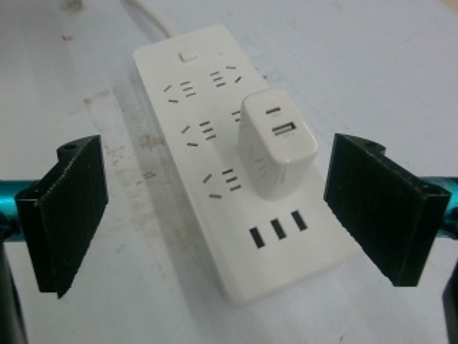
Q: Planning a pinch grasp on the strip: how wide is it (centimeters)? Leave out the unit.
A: 8.4
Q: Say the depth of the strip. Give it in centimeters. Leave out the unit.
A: 21.0
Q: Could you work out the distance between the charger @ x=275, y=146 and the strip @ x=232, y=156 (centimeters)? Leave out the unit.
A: 4.9
